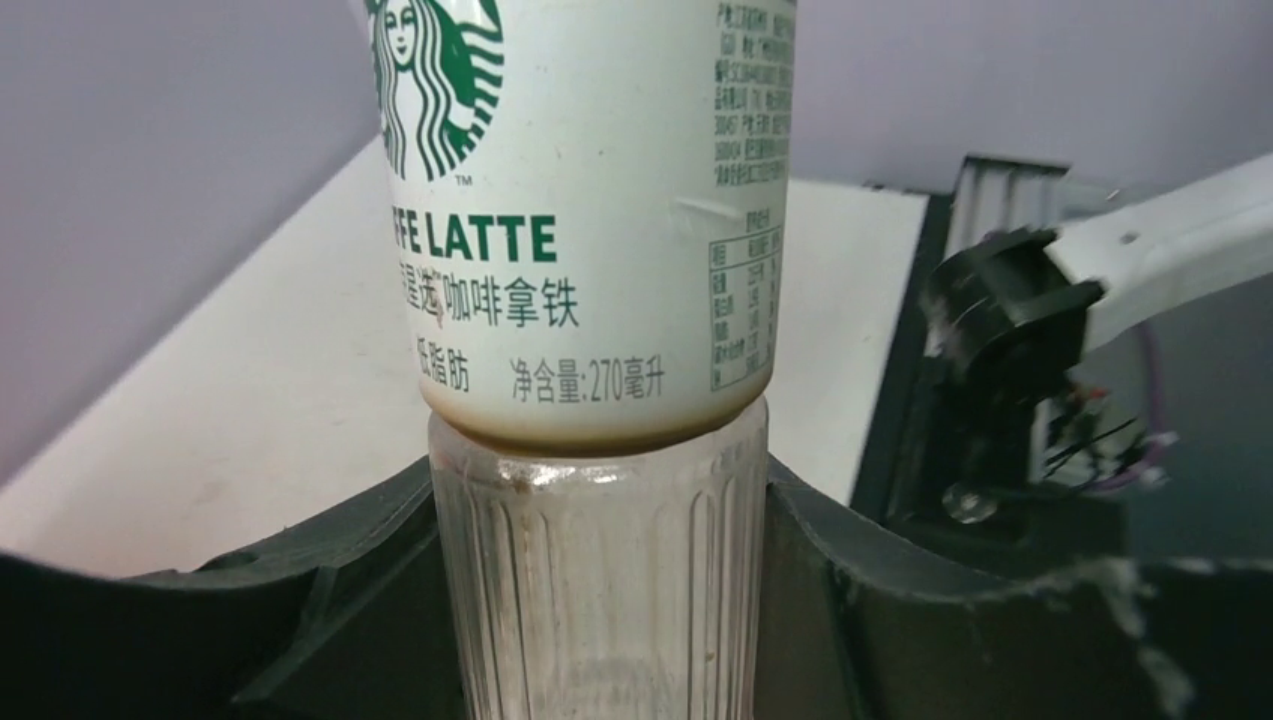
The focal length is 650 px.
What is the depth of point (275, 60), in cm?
73.6
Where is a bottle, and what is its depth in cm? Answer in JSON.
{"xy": [586, 119], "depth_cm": 6.1}
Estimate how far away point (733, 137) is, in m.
0.067
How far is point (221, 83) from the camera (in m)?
0.687
